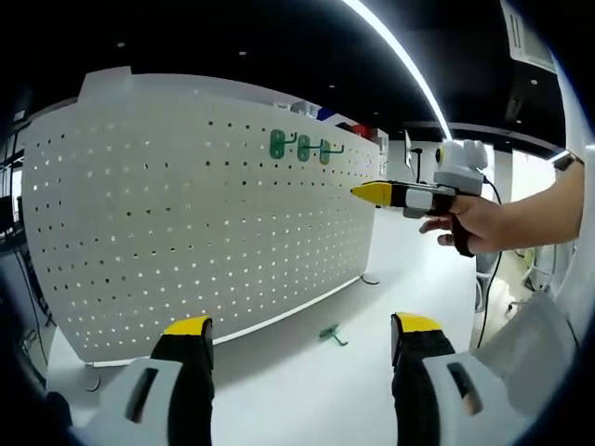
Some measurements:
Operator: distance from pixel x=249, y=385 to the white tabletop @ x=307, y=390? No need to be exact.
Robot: 8 cm
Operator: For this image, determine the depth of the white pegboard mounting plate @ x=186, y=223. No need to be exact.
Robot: 21 cm
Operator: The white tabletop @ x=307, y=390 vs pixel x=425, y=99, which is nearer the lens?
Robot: the white tabletop @ x=307, y=390
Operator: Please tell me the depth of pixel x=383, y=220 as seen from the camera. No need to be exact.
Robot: 140 cm
